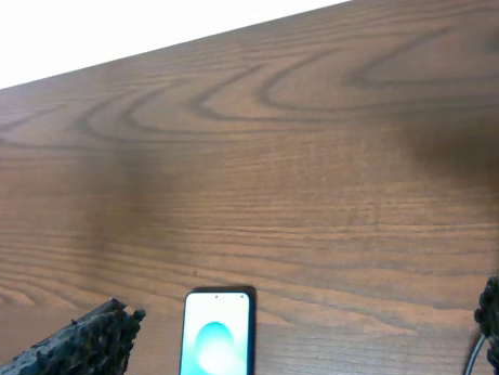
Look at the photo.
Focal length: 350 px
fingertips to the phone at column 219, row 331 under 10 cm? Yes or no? No
